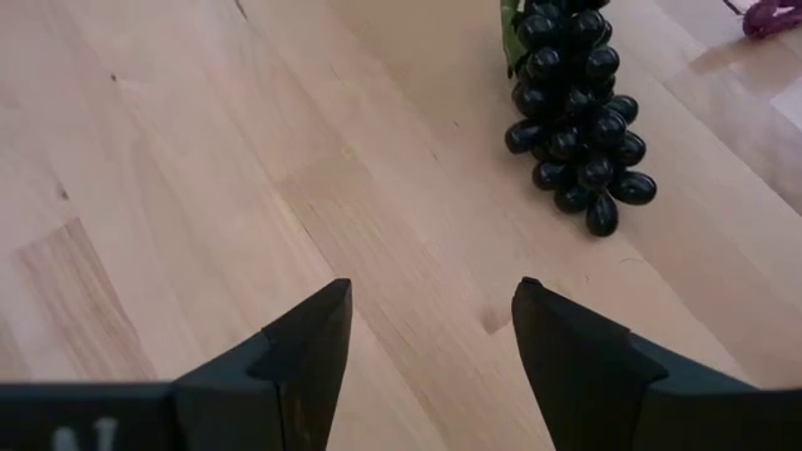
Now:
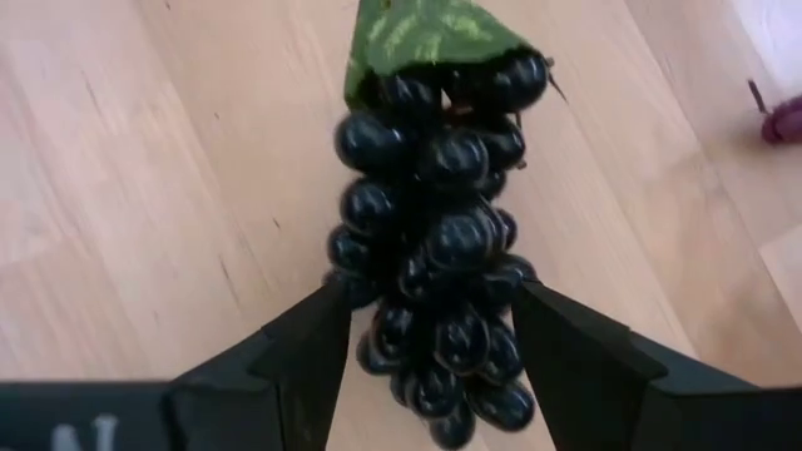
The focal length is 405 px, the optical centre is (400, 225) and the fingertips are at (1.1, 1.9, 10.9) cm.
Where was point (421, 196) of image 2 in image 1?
[570, 44]
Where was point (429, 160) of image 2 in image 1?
[576, 27]
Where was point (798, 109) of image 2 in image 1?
[761, 6]
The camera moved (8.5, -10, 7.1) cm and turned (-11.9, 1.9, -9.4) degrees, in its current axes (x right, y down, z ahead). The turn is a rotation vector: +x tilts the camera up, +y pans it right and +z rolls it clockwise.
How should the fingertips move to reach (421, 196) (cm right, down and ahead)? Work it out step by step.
Same point in image 1: (570, 44)
Lens distortion: small
Corrected for the turn = (570, 44) rotated by (11.9, -1.9, 9.4) degrees = (610, -30)
Parallax in y = -30 - 196 = -226 px
Pixels from centre = -30 - 225 = -255 px
Depth = (focal length · move down - pixels from centre · move ahead) / parallax = (405 · (-10) - (-255) · 7.1) / (-226) = (-4050 - (-1810.5)) / (-226) = -2239.5 / (-226) = 9.9 cm
Right of the camera = (x - centre x) · depth / focal length = (421 - 400) · 9.9 / 405 = 0.5 cm
Down from the camera = (y - centre y) · depth / focal length = (196 - 225) · 9.9 / 405 = -0.7 cm
Offset = (right, down, depth) - fingertips = (0.5, -0.7, 9.9) - (1.1, 1.9, 10.9) = (-0.6, -2.6, -1.0) cm
Would the fingertips close on that exact spot? no
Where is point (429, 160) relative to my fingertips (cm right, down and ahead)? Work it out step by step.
Same point in image 1: (576, 27)
Lens distortion: small
Corrected for the turn = (576, 27) rotated by (11.9, -1.9, 9.4) degrees = (622, -50)
Parallax in y = -50 - 160 = -210 px
Pixels from centre = -50 - 225 = -275 px
Depth = (focal length · move down - pixels from centre · move ahead) / parallax = (405 · (-10) - (-275) · 7.1) / (-210) = (-4050 - (-1952.5)) / (-210) = -2097.5 / (-210) = 10.0 cm
Right of the camera = (x - centre x) · depth / focal length = (429 - 400) · 10.0 / 405 = 0.7 cm
Down from the camera = (y - centre y) · depth / focal length = (160 - 225) · 10.0 / 405 = -1.6 cm
Offset = (right, down, depth) - fingertips = (0.7, -1.6, 10.0) - (1.1, 1.9, 10.9) = (-0.4, -3.5, -0.9) cm
Would the fingertips close on that exact spot? no
